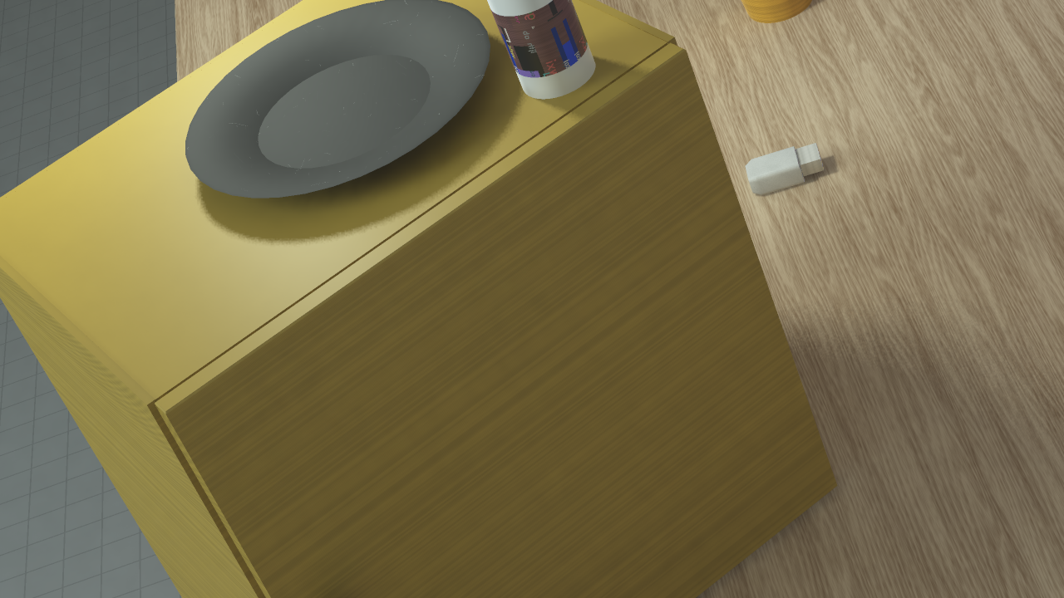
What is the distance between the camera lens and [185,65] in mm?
2224

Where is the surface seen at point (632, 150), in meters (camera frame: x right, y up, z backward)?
(0.056, 0.082, -1.308)

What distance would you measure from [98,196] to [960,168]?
0.658 m

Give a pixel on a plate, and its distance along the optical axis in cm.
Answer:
[337,98], 137.6 cm

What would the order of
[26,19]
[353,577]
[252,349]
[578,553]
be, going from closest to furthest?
[252,349], [353,577], [578,553], [26,19]

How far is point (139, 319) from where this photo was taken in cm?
127.4

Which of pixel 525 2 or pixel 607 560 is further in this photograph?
pixel 607 560

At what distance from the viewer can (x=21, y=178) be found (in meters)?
3.532

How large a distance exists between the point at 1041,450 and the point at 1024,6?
1.641ft

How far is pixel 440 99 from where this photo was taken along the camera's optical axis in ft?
4.350

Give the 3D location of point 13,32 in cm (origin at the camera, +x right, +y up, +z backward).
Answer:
(-86.0, 44.2, -391.4)

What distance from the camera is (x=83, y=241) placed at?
135.5cm

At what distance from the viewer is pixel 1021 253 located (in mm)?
1625

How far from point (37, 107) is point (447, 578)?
248.8cm

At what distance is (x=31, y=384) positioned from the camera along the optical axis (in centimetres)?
310.3

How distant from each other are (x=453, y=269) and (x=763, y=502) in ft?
1.021

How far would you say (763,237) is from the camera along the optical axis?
68.23 inches

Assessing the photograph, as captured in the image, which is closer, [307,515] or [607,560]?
[307,515]
